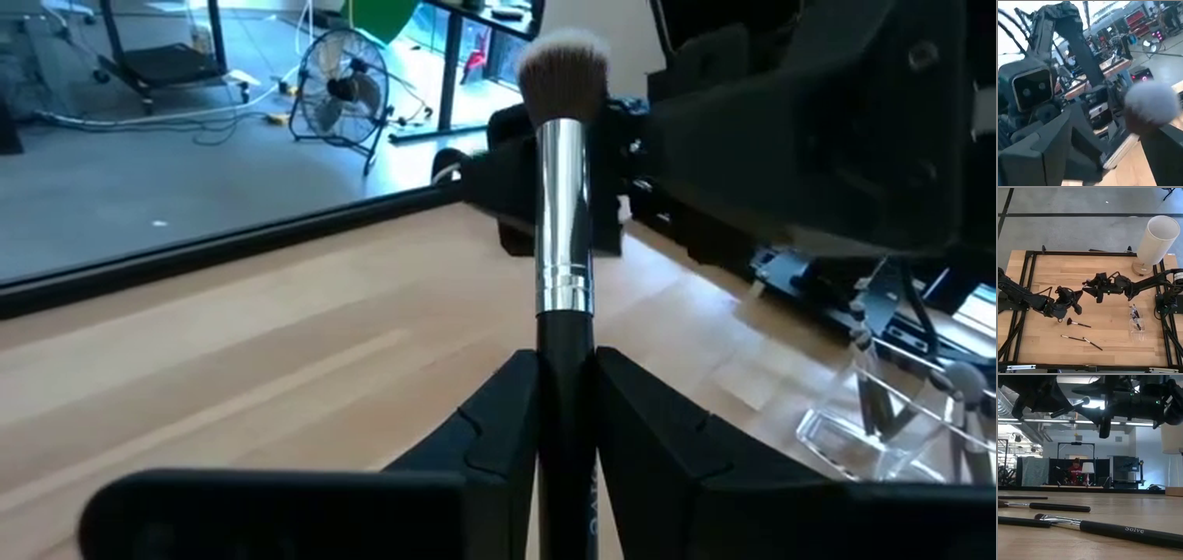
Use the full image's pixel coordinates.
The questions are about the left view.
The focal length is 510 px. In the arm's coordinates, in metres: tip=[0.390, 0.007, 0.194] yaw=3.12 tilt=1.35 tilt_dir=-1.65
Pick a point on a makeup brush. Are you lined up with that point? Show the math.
Makeup brush: at (562, 218)
Spot straight below the gripper: (549, 373)
Gap right in the picture ≈ -0.005 m, after correcting for the viewing angle (in raw pixels, the point is right of the landing spot)
Gap up in the picture ≈ 0.012 m
Picture right, in the arm's axes = (cos(yaw), sin(yaw)) = (cos(3.12), sin(3.12)) = (-1.000, 0.022)
Picture up, in the arm's axes = (-sin(yaw), cos(yaw)) = (-0.022, -1.000)
Move = gap right · picture right + gap up · picture up = -0.005 · (-1.000, 0.022) + 0.012 · (-0.022, -1.000) = (0.005, -0.012) m
Goal = tip + move = (0.390, 0.007) + (0.005, -0.012) = (0.395, -0.005) m
Distance to move = √(0.005² + (-0.012)²) = 0.013 m
Lined up (within 0.02 m)? 0.013 < 0.02, so yes
